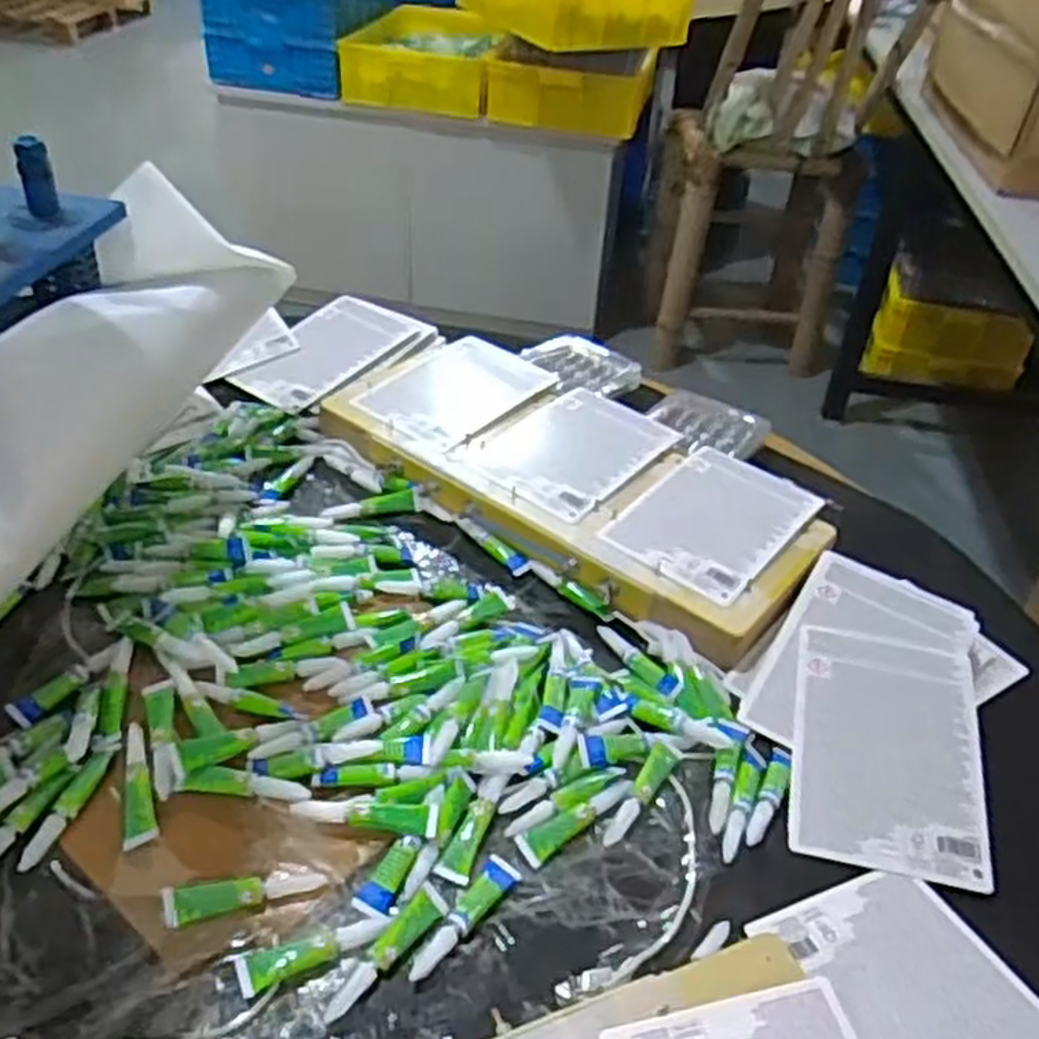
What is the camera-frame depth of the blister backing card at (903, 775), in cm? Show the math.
Opposite edges: (887, 638), (888, 873)
Actual size across the view ~ 15.2 cm
Apparent size = sqrt((888 - 887)**2 + (873 - 638)**2) = 235 px
Focal length ~ 950 px
Depth = focal length * actual size / apparent size = 950 * 15.2 / 235 = 61.4 cm
